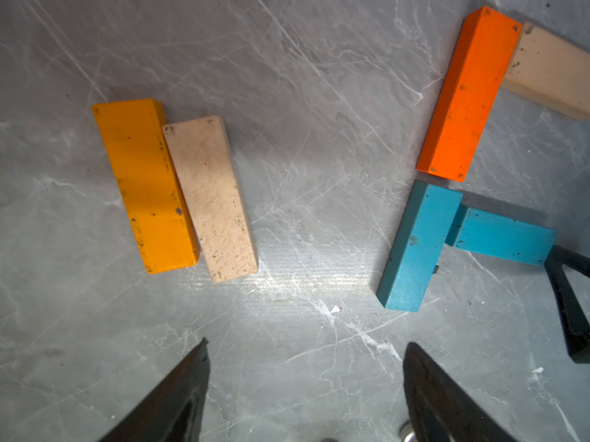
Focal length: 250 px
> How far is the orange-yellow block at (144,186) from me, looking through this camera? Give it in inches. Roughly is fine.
5 in
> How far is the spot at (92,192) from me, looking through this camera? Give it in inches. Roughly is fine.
6 in
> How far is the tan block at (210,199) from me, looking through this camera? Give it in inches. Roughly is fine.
6 in
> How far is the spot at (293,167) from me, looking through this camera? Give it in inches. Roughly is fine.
6 in
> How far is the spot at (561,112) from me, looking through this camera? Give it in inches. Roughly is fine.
7 in
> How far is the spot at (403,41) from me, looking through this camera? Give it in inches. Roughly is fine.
6 in
